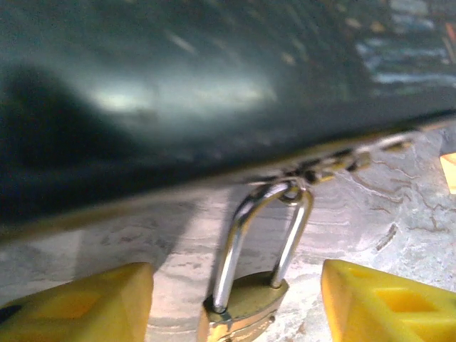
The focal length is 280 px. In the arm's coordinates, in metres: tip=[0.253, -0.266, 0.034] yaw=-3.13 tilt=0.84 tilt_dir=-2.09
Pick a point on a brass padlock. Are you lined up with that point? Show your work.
Brass padlock: pixel (246, 308)
Spot straight below the gripper: (235, 276)
Gap right in the image ≈ 0.001 m
Gap up in the image ≈ -0.009 m
Image right, in the arm's axes = (cos(yaw), sin(yaw)) = (cos(-3.13), sin(-3.13)) = (-1.000, -0.012)
Image up, in the arm's axes = (-sin(yaw), cos(yaw)) = (0.012, -1.000)
Move = gap right × image right + gap up × image up = 0.001 × (-1.000, -0.012) + (-0.009) × (0.012, -1.000) = (-0.001, 0.009) m
New position = tip + move = (0.253, -0.266) + (-0.001, 0.009) = (0.252, -0.257) m
Distance to move = √((-0.001)² + 0.009²) = 0.009 m
Lined up (within 0.02 m)? 0.009 < 0.02, so yes
